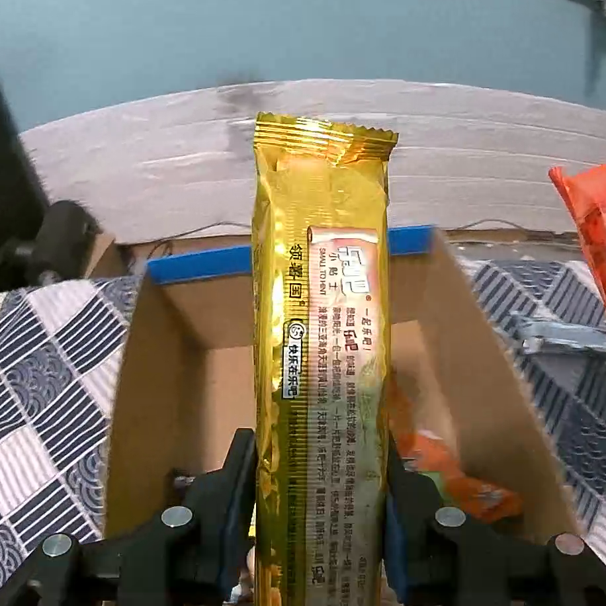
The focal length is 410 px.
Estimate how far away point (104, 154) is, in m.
0.758
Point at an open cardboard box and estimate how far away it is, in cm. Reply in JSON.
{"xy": [154, 391], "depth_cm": 27.1}
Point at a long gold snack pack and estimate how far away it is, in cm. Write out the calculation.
Pixel: (323, 352)
Edges: (256, 431), (387, 435)
Apparent size = √((387 − 256)² + (435 − 431)²) = 131 px
True size ≈ 2.9 cm
Depth = focal length × true size ÷ apparent size = 410 × 2.9 ÷ 131 = 9.1 cm
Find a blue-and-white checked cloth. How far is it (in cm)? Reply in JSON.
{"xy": [7, 418], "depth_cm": 32.1}
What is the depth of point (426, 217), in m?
0.933
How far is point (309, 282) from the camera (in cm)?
9.3
